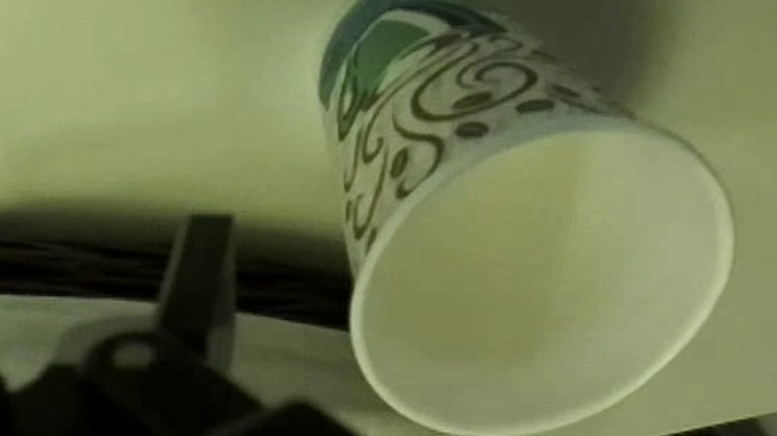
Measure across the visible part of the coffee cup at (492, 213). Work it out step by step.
Actual span ≈ 8.4 cm
Opposite edges: (373, 389), (585, 79)
Span in pixels = √((585 - 373)² + (389 - 79)²) = 376 px
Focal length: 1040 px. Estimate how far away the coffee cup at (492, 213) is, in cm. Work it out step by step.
Distance = focal length · actual span / span in pixels = 1040 · 8.4 / 376 = 23.2 cm
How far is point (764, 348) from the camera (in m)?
0.437
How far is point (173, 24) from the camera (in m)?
0.301
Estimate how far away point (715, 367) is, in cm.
43.7
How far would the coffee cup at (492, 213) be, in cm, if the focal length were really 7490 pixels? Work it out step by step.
Distance = focal length · actual span / span in pixels = 7490 · 8.4 / 376 = 167.3 cm
